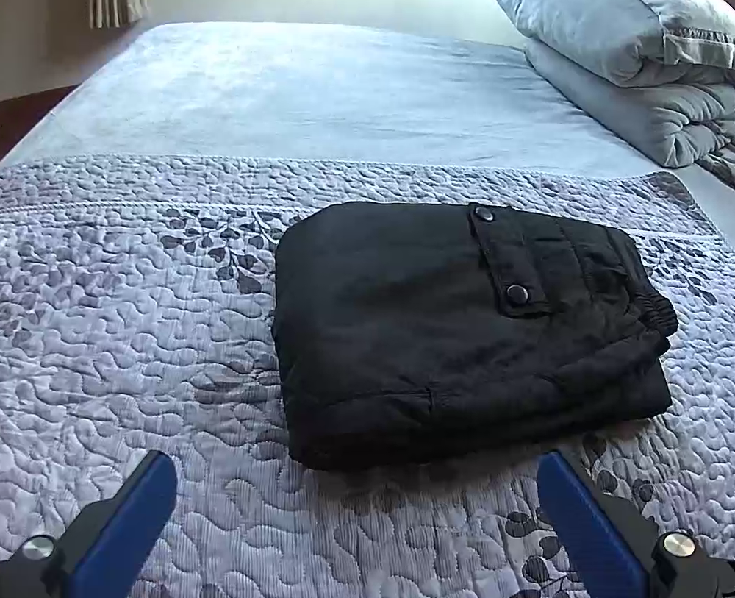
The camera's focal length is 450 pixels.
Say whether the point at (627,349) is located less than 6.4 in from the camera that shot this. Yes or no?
no

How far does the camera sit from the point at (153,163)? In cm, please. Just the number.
60.7

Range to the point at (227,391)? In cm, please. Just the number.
34.5

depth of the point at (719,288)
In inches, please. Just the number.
21.2

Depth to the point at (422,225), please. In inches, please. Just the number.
15.4

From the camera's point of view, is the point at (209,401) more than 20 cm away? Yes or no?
yes

